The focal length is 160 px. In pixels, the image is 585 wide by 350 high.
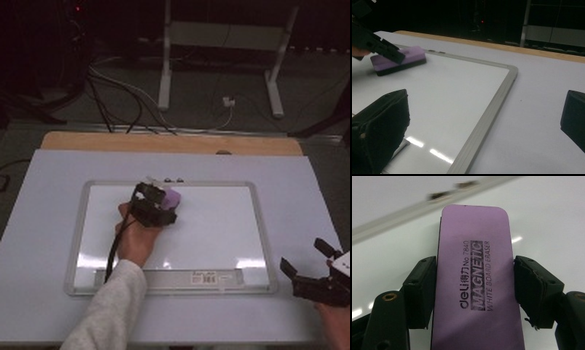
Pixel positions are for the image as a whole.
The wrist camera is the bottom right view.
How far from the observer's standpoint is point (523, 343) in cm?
7.9

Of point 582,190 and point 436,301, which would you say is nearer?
point 436,301

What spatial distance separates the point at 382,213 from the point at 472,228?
11.7 cm

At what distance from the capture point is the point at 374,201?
6.70 inches

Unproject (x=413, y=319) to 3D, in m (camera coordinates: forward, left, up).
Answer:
(0.072, 0.026, -0.026)

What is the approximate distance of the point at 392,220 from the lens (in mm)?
148

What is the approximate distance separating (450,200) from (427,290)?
11.4 cm

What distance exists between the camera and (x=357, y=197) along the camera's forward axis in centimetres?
17.2

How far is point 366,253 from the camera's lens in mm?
135

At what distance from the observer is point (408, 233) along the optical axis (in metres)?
0.145

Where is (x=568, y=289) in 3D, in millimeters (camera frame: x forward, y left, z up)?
(130, -80, -21)

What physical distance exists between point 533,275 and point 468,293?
3.3cm

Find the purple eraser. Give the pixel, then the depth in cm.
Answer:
(473, 281), 8.7 cm

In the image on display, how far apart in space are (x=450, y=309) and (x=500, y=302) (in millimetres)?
27

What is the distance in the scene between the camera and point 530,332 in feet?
0.380

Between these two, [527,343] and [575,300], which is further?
[527,343]

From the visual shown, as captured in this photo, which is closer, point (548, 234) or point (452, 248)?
point (452, 248)

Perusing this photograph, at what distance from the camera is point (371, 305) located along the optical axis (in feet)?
0.390
